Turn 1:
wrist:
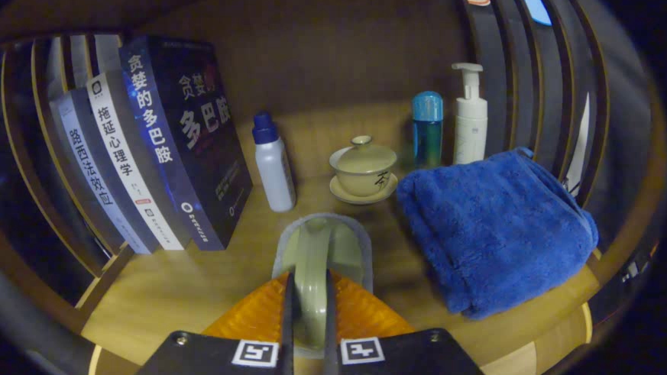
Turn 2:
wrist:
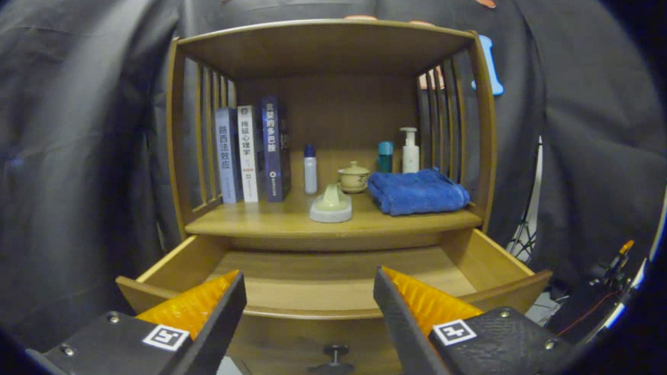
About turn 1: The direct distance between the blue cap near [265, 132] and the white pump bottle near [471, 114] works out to twenty-five centimetres.
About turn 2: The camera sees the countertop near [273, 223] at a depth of forty-two centimetres.
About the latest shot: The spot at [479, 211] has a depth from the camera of forty centimetres.
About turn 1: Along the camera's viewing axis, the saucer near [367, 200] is twenty-nine centimetres out.
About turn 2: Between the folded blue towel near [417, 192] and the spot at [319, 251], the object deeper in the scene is the spot at [319, 251].
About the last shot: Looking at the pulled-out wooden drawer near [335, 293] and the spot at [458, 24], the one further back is the spot at [458, 24].
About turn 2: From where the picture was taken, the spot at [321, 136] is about sixty-nine centimetres away.
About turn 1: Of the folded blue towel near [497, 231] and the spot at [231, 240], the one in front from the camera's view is the folded blue towel near [497, 231].
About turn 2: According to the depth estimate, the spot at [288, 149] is sixty-six centimetres from the camera.
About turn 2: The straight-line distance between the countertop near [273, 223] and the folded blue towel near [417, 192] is twenty-six centimetres.
